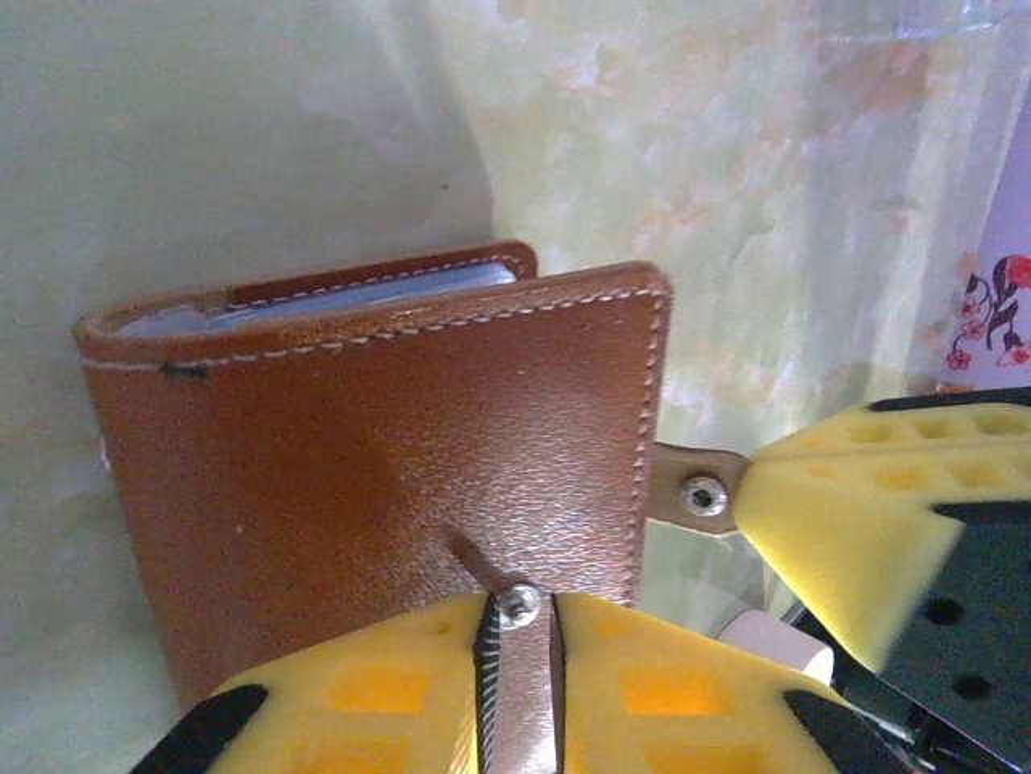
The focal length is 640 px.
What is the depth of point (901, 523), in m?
0.108
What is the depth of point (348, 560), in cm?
8.9
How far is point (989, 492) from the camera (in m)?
0.109
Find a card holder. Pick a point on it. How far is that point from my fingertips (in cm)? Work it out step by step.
Where the fingertips would meet: pixel (522, 584), depth ≈ 9.5 cm
Card holder: pixel (327, 471), depth ≈ 8.3 cm
Ahead = object depth - fingertip depth = 8.3 - 9.5 = -1.2 cm
Right of the fingertips ≈ -2.6 cm
Down from the fingertips ≈ -1.9 cm
Total distance = √(ahead² + right² + down²) = √((-1.2)² + (-2.6)² + (-1.9)²) = 3.4 cm
